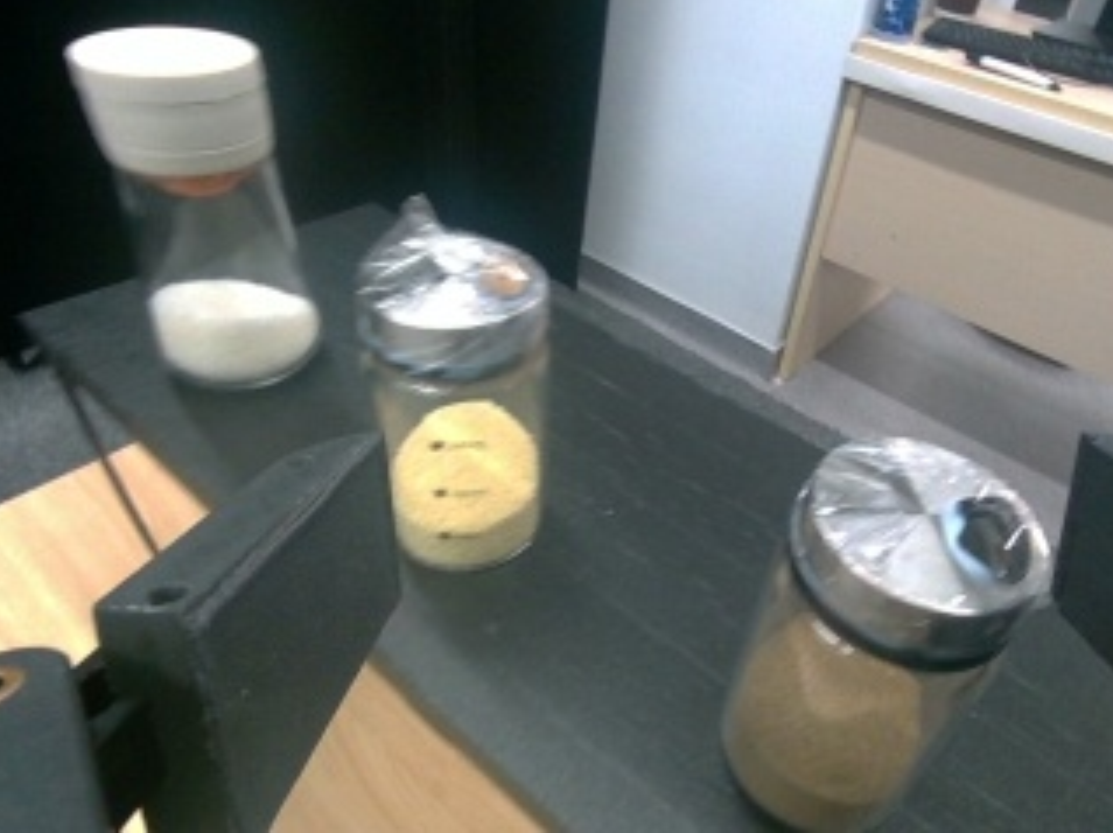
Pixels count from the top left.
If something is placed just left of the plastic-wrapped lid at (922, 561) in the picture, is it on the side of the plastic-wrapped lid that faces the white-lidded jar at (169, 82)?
yes

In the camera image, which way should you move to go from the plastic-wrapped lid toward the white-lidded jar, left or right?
left

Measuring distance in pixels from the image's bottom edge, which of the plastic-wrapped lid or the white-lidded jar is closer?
the plastic-wrapped lid

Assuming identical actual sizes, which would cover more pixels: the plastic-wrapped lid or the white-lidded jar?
the plastic-wrapped lid

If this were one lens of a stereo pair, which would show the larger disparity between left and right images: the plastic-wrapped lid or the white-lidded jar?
the plastic-wrapped lid

